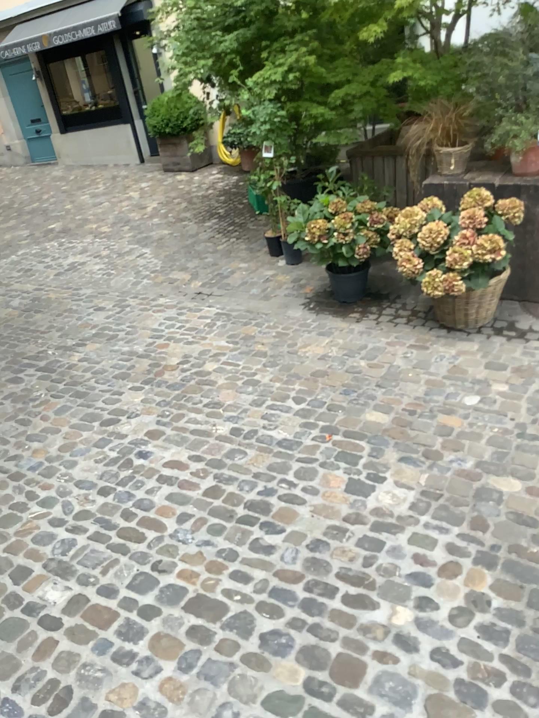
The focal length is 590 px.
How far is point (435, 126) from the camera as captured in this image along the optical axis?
12.4 ft

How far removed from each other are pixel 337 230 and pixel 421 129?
829 millimetres

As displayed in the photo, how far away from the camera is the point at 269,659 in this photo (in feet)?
5.62

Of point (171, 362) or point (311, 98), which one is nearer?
point (171, 362)

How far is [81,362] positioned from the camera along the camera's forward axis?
3766 mm

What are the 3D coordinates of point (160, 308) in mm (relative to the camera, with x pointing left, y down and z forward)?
(807, -318, 4438)

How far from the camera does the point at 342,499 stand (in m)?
2.30

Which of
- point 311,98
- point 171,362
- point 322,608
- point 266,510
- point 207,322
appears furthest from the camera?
point 311,98

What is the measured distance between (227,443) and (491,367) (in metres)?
1.42

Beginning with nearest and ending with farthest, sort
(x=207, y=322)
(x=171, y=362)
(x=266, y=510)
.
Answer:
(x=266, y=510)
(x=171, y=362)
(x=207, y=322)

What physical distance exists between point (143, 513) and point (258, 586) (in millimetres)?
631

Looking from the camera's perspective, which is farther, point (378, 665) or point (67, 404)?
point (67, 404)

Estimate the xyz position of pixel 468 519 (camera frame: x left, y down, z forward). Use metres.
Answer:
(-0.71, 0.60, 2.12)

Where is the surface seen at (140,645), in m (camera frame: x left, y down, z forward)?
(0.39, 0.90, 1.82)

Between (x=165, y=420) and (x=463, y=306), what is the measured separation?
178cm

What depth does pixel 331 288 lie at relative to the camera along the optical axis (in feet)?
13.5

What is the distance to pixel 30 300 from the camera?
16.4 ft

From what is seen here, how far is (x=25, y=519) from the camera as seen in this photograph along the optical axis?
2.44 metres

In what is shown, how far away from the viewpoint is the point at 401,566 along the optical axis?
6.42 feet

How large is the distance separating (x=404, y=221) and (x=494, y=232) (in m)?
0.51

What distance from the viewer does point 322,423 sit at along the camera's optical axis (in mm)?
2779

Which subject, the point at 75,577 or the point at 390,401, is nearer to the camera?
the point at 75,577

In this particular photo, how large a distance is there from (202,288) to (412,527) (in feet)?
9.94
